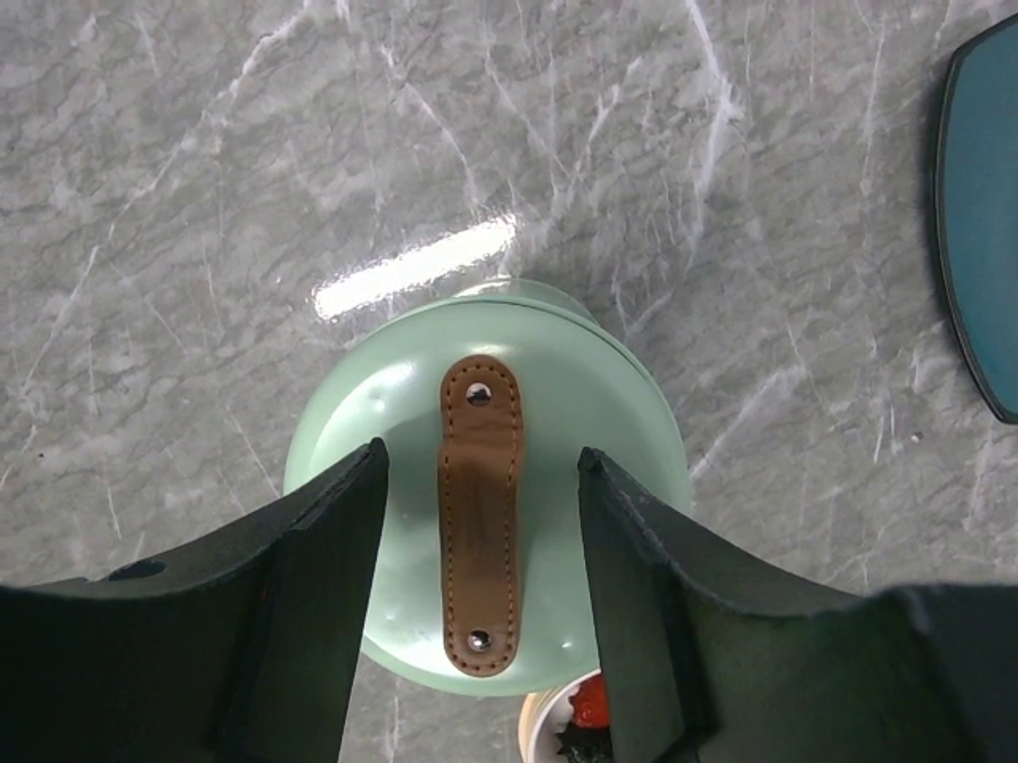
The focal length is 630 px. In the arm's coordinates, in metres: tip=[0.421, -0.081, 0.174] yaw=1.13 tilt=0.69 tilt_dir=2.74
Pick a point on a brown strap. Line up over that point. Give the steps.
Brown strap: at (482, 414)
Spot straight below the gripper: (482, 459)
Gap right in the picture: about 0.000 m
Gap up in the picture: about 0.011 m
Picture right, in the arm's axes = (cos(yaw), sin(yaw)) = (cos(1.13), sin(1.13)) = (0.427, 0.904)
Picture up, in the arm's axes = (-sin(yaw), cos(yaw)) = (-0.904, 0.427)
Move = gap right * picture right + gap up * picture up = 0.000 * (0.427, 0.904) + 0.011 * (-0.904, 0.427) = (-0.010, 0.005) m
Target = tip + move = (0.421, -0.081) + (-0.010, 0.005) = (0.411, -0.076) m
Distance to move = sqrt((-0.010)^2 + 0.005^2) = 0.011 m
Lined up to begin with (within 0.02 m)? 0.011 < 0.02, so yes
